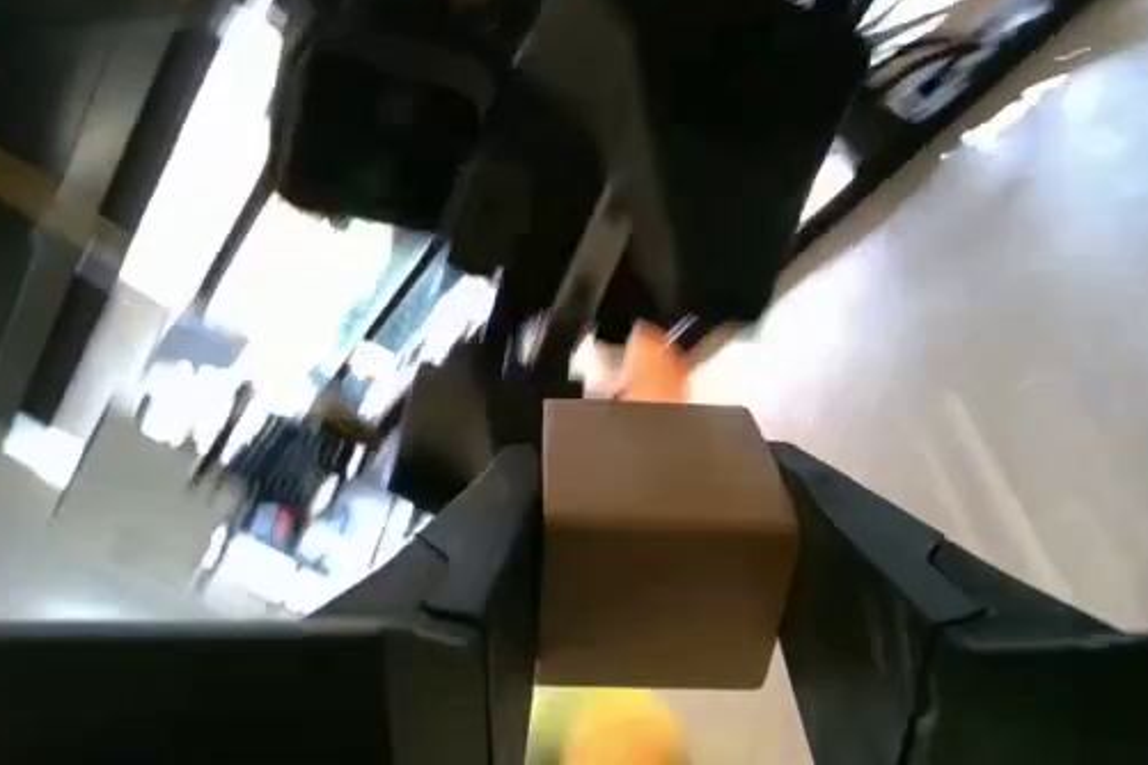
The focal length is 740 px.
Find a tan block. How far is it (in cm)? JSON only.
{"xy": [667, 509], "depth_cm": 8.3}
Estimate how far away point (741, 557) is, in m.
0.084
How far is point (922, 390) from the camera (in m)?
0.405
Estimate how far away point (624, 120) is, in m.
0.125
